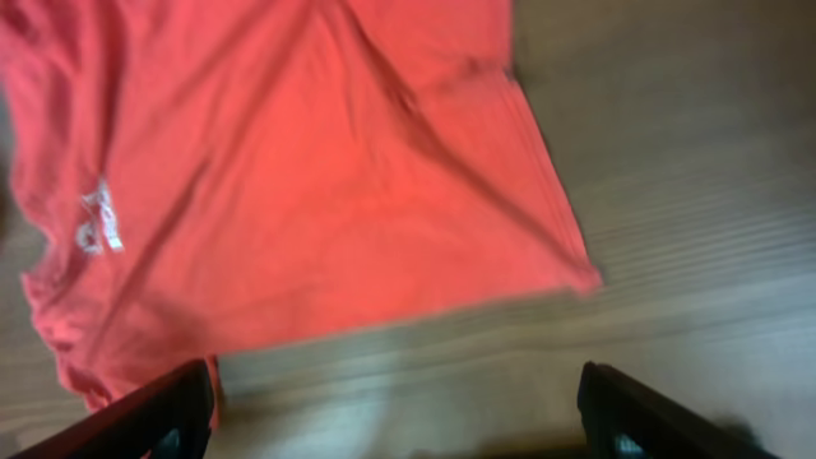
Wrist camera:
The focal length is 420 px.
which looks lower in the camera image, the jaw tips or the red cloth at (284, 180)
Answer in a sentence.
The jaw tips are lower in the camera image.

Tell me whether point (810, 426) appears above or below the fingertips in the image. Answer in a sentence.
In the image, point (810, 426) is below the fingertips.

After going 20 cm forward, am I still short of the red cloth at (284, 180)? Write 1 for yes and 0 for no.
1

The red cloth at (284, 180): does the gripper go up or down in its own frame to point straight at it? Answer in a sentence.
It's down.

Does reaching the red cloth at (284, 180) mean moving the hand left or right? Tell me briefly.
Looks like left.

